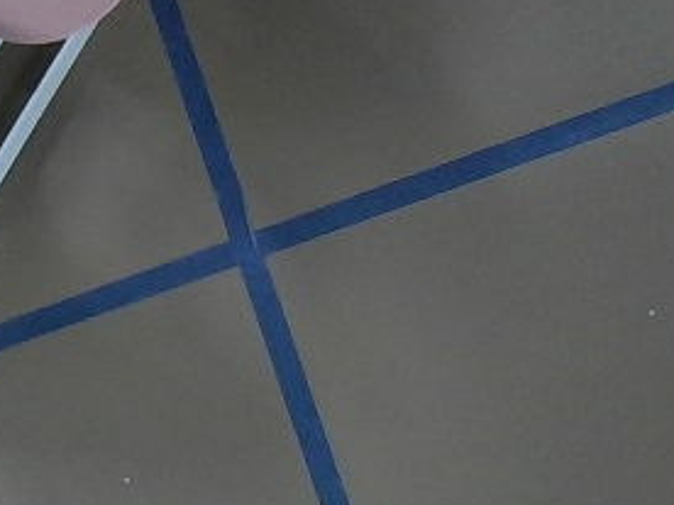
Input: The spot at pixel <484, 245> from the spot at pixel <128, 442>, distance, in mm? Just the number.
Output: 146
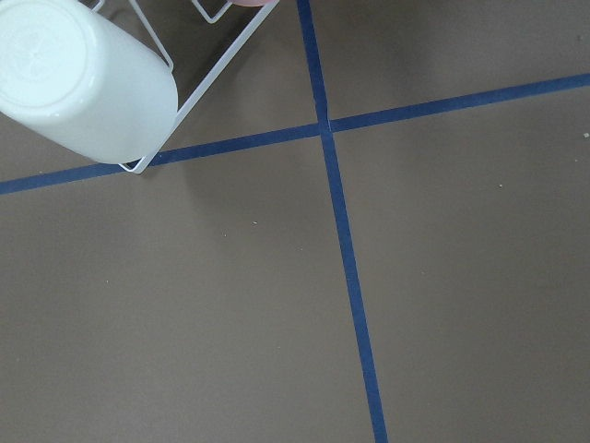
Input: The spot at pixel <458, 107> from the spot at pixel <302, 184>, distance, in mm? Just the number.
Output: 135
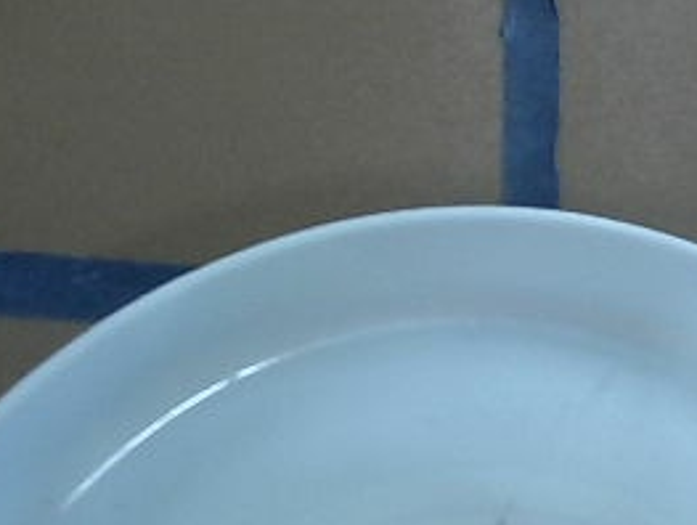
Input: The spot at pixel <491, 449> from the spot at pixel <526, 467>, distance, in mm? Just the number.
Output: 6
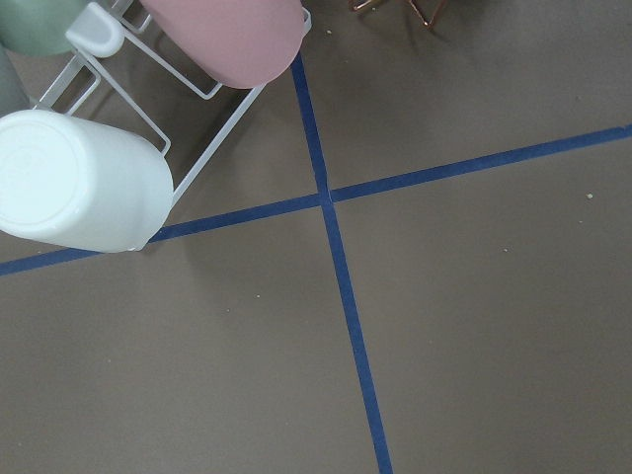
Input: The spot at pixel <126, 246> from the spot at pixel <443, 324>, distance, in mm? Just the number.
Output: 233
